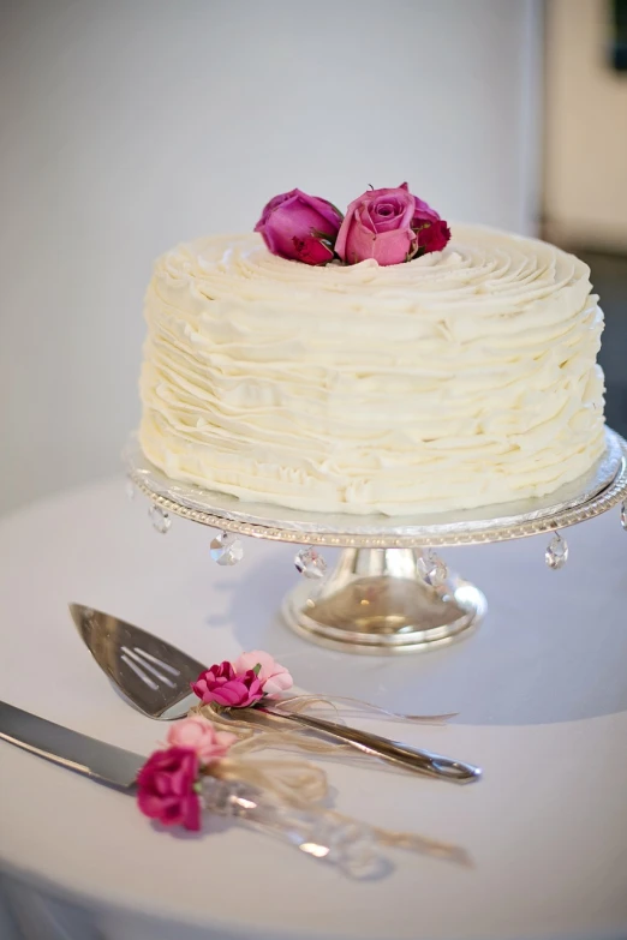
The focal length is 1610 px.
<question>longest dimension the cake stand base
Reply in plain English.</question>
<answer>It's 116 mm long.</answer>
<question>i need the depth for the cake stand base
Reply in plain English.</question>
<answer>928 mm.</answer>
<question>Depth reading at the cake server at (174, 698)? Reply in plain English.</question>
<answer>822 mm from the camera.</answer>
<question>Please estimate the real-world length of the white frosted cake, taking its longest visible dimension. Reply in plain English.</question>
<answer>Estimated 233 mm.</answer>
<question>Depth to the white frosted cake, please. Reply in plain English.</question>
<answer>Approximately 800 mm.</answer>
